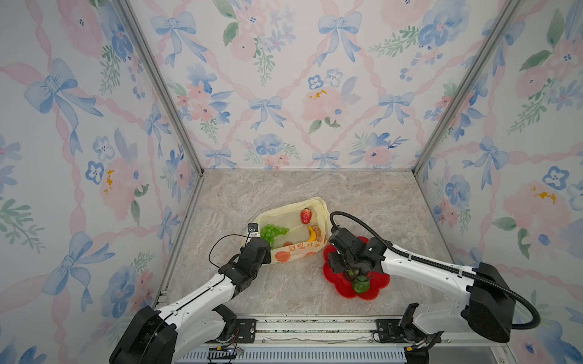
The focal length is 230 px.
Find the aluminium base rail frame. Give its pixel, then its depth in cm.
(271, 339), 74.3 cm
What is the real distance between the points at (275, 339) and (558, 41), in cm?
116.4
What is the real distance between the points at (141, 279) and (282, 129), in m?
0.824
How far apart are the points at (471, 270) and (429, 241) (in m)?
0.557
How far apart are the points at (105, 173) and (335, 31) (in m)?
0.848
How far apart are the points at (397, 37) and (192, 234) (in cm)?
110.5
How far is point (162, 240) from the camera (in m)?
0.927
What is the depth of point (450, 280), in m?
0.457
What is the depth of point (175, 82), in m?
0.902
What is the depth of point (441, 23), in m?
0.760
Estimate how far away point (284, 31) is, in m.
0.781
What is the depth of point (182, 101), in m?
0.959
